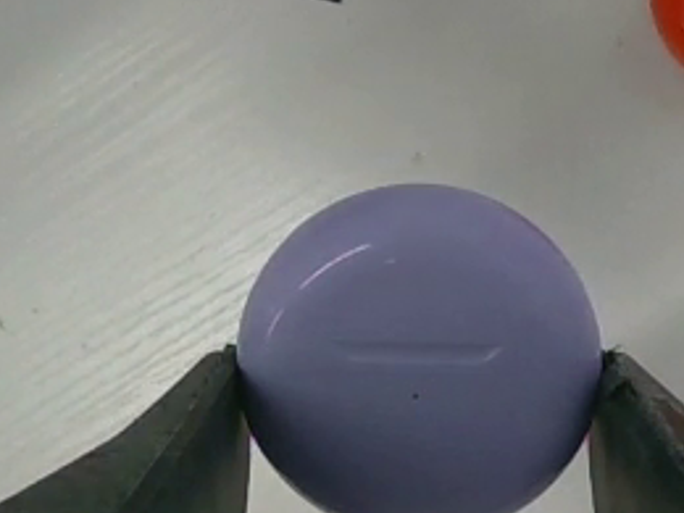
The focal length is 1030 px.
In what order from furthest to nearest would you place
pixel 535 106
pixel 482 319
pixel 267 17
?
1. pixel 267 17
2. pixel 535 106
3. pixel 482 319

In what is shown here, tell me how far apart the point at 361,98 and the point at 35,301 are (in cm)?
10.3

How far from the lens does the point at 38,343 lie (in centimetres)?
28.0

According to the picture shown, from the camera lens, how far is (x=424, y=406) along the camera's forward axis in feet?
0.418

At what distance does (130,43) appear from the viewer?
0.284 m

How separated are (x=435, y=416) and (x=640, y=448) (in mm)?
27

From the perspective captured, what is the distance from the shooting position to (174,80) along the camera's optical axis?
0.279 meters

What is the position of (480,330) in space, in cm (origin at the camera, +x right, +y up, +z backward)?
(1.7, -0.9, -12.6)

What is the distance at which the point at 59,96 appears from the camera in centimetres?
28.7

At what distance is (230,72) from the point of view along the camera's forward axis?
27.5 cm

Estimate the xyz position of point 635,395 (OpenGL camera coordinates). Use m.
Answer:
(0.035, -0.017, -0.120)

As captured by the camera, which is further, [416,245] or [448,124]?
[448,124]

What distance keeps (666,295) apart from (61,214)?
159 mm

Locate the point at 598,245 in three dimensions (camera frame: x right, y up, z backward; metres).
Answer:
(0.062, 0.003, -0.244)

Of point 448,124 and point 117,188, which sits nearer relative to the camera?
point 448,124

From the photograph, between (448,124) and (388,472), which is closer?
(388,472)

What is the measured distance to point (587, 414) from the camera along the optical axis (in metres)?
0.131

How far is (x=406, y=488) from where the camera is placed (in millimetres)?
130

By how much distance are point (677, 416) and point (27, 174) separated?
8.54 inches

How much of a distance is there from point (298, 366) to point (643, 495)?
0.045 meters

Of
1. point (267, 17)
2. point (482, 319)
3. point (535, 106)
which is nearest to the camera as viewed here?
point (482, 319)

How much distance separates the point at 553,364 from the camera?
0.416 feet

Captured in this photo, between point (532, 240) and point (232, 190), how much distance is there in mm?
152
